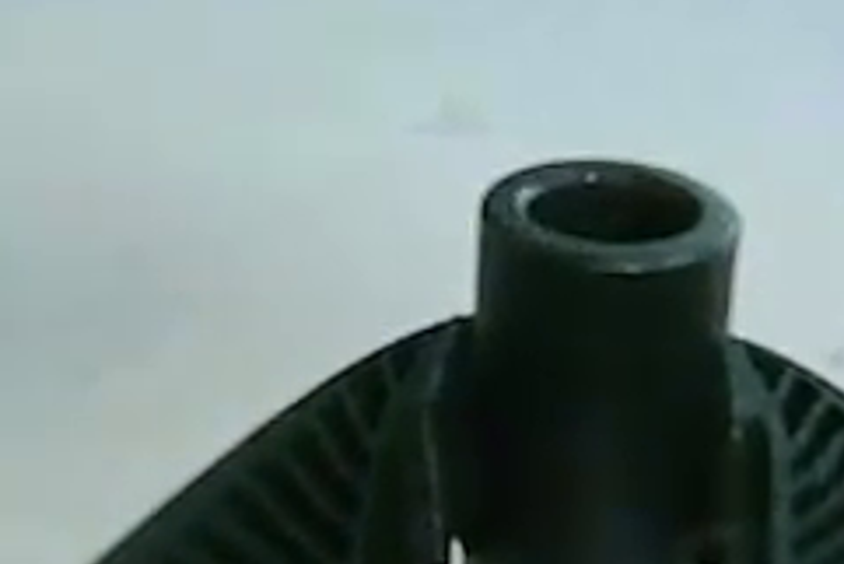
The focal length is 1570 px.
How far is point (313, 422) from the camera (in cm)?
11.6
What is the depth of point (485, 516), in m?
0.13
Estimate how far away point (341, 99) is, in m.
0.45
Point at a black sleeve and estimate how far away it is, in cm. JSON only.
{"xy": [607, 411], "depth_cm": 12.0}
